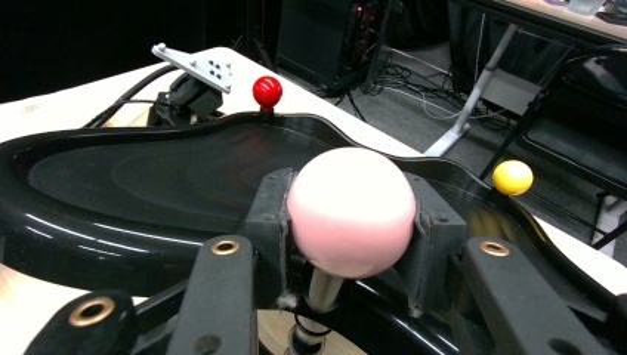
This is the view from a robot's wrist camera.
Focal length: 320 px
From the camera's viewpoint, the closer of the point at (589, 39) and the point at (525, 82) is the point at (589, 39).
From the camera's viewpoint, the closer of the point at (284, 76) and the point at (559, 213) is the point at (559, 213).
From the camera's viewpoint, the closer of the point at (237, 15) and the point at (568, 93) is the point at (568, 93).
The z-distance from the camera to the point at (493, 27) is 1.67 meters.
